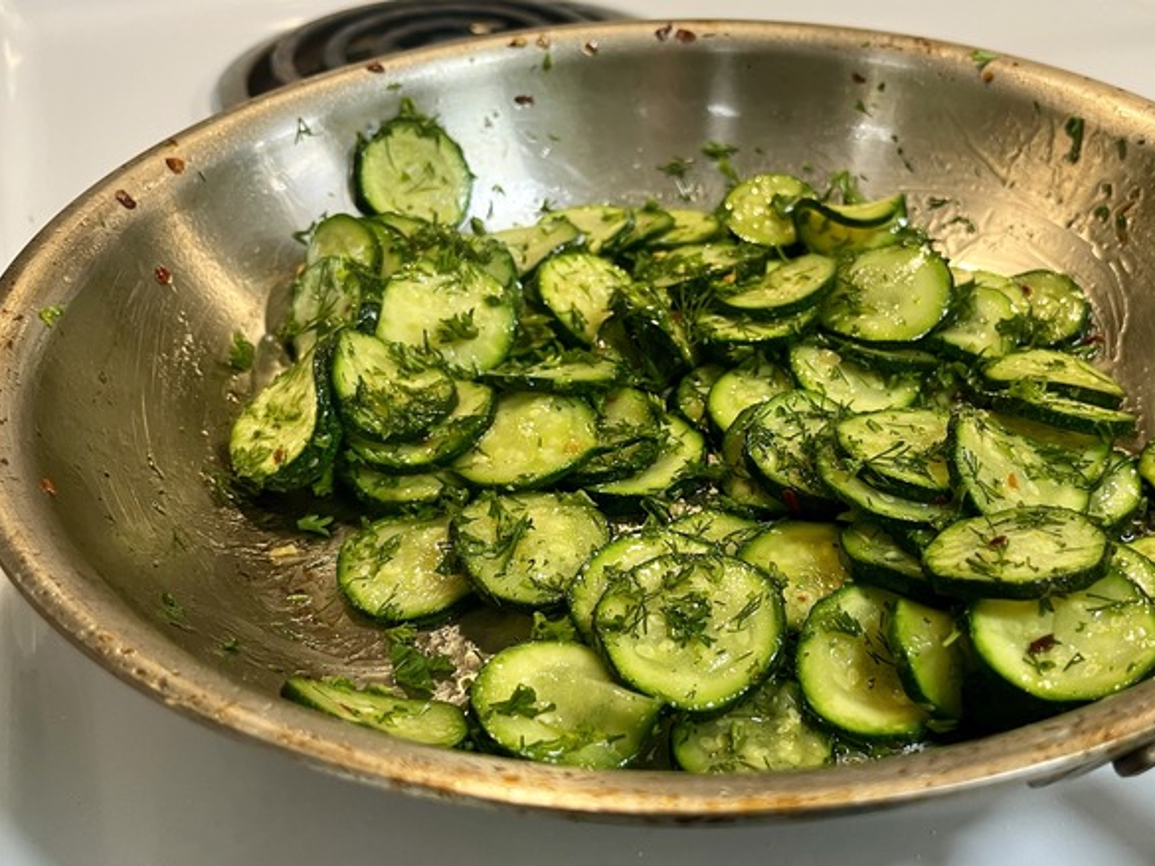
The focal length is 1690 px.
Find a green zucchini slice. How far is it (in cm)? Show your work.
Pixel: (562, 706)
Edges: (475, 681), (651, 734)
Size in pixels = √((651 - 475)² + (734 - 681)²) = 184 px
Actual size ≈ 4.0 cm
Distance from the camera = focal length × actual size / size in pixels = 1690 × 4.0 / 184 = 36.7 cm
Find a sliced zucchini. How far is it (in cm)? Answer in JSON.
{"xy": [1072, 639], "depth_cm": 36.3}
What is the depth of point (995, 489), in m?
0.41
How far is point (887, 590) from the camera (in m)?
0.39
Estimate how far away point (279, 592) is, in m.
0.42
